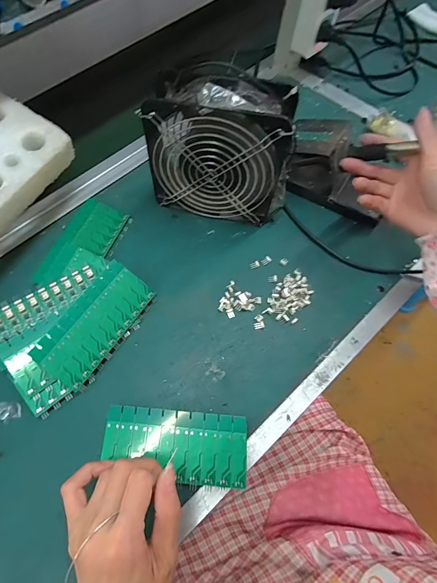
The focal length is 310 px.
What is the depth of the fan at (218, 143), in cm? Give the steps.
Edge pixels: (218, 61), (218, 219)
Real span: about 18.2 cm
Apparent span = 219 - 61 = 158 px
Depth = focal length * real span / apparent span = 310 * 18.2 / 158 = 35.7 cm
